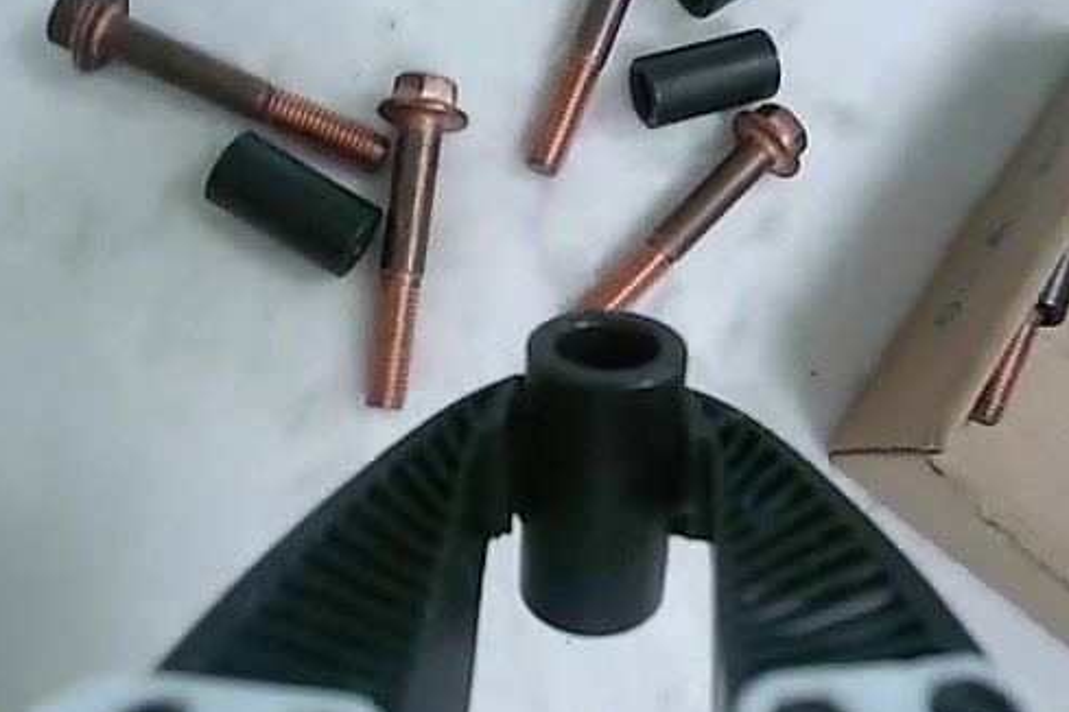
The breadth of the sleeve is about 0.022 metres.
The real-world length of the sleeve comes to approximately 0.042 metres.
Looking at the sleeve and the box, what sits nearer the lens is the sleeve.
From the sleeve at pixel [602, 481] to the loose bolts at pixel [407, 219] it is 0.118 metres.
